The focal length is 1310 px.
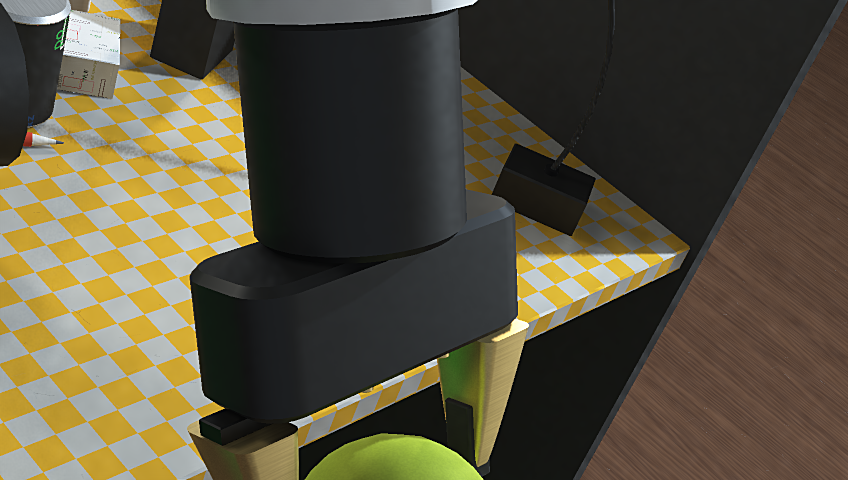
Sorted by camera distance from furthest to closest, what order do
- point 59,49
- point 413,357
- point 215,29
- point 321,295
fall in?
point 215,29 → point 59,49 → point 413,357 → point 321,295

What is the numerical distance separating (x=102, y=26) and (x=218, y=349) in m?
0.89

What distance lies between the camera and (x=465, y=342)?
429 millimetres

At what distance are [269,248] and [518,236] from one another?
0.83 metres

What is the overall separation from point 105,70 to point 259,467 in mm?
846

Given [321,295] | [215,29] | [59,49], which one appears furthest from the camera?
[215,29]

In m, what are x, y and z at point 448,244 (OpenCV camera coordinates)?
(0.008, 0.001, 0.414)

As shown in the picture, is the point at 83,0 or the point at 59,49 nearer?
the point at 59,49

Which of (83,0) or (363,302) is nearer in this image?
(363,302)

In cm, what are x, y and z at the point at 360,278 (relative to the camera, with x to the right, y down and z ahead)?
(-1.9, 1.1, 38.9)

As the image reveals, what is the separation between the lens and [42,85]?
1.09m

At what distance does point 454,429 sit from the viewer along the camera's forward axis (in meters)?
0.47

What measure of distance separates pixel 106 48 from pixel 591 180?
469mm

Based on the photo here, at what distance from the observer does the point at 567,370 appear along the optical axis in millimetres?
1451

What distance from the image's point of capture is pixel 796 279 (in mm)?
3039

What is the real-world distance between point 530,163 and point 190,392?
1.488 feet

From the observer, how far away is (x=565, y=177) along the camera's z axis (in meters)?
1.25

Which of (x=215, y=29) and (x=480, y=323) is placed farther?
(x=215, y=29)

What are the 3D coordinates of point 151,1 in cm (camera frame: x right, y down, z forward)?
(-28.1, -24.6, 135.0)

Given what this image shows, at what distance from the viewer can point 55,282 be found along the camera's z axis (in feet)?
3.20

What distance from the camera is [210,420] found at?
1.276 feet

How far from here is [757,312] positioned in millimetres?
2876

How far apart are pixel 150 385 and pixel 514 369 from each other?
0.51 m
